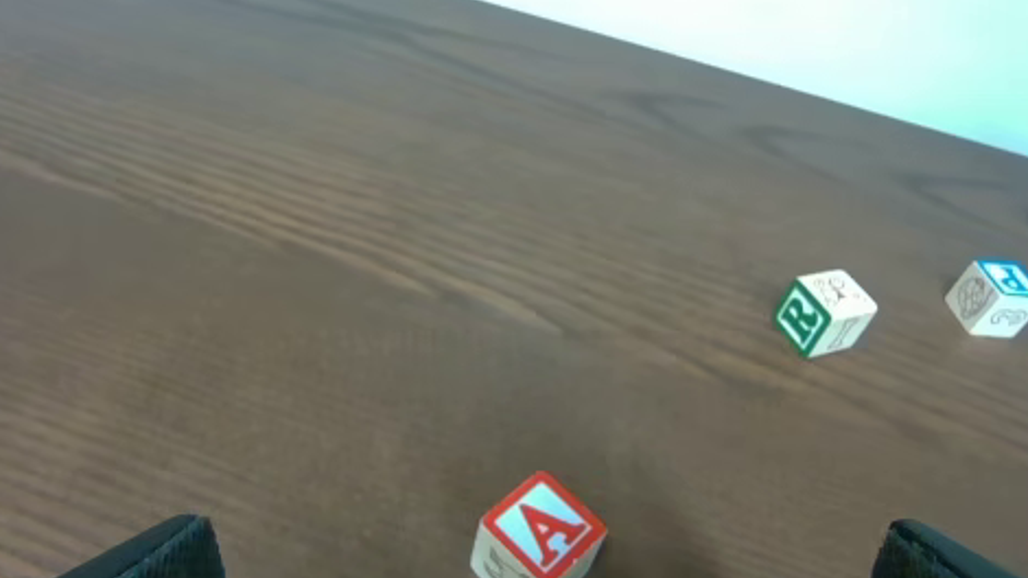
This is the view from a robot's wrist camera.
For the wooden letter block near x=996, y=296, the width is 42 millimeters.
The camera is separated from the wooden letter block near x=996, y=296 by 364 millimeters.
